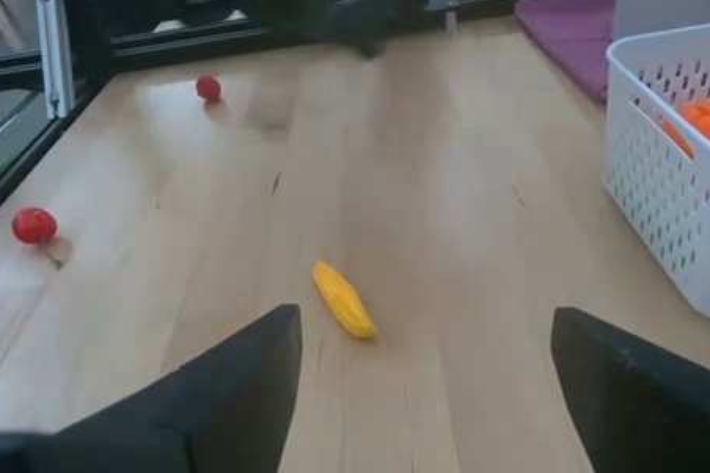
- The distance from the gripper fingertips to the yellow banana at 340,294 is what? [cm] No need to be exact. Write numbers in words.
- Sixteen centimetres
